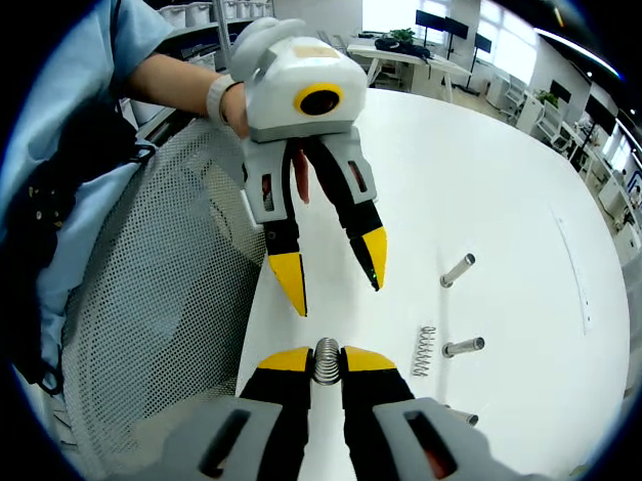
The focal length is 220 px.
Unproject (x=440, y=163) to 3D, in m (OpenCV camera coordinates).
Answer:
(0.221, -0.146, 0.341)

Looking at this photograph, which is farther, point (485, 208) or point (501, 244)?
point (485, 208)

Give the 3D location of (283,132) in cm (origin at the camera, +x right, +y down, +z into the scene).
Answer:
(-2.6, -7.4, 13.4)

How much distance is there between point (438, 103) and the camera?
20.33 inches

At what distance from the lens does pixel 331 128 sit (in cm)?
14.4

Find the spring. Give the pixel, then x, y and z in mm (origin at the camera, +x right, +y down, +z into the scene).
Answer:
(326, 360), at (2, 61, 98)

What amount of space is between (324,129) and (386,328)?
193 mm

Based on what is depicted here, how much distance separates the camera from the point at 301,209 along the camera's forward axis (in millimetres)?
292

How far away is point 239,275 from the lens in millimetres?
268

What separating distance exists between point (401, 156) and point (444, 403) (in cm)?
38.2

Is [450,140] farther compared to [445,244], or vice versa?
[450,140]

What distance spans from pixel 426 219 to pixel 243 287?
0.27 meters

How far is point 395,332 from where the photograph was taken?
20.0 centimetres

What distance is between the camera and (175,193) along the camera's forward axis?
0.19m

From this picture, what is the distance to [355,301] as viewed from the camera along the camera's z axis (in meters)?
0.22

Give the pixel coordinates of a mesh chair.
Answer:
(151,302)

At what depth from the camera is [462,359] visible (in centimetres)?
17.3

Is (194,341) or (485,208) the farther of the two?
(485,208)

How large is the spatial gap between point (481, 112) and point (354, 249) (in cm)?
379.4
